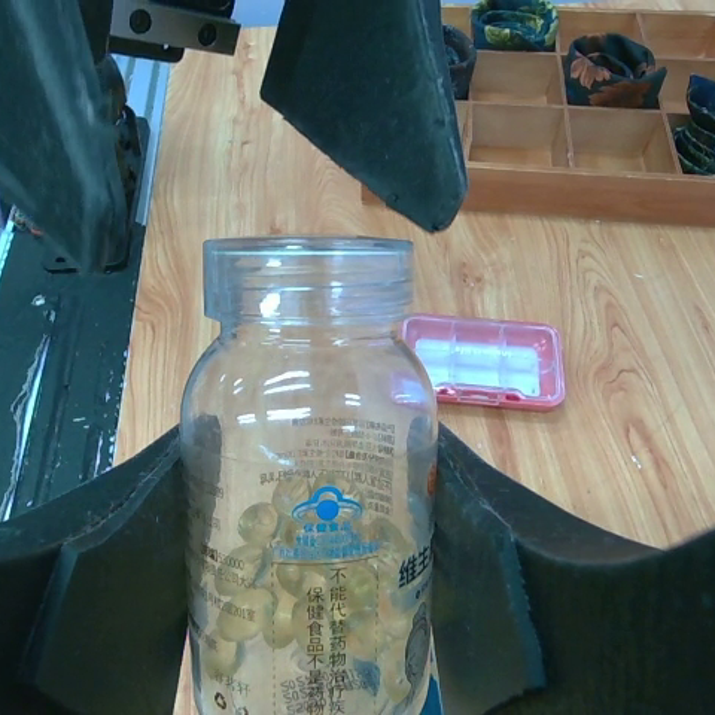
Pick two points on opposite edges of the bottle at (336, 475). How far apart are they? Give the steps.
Real span ~ 4.6 cm
Edge pixels: (185, 475), (435, 475)
Span in pixels = 435 - 185 = 250 px
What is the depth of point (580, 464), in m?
0.38
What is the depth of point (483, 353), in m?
0.42
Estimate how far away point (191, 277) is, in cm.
48.1
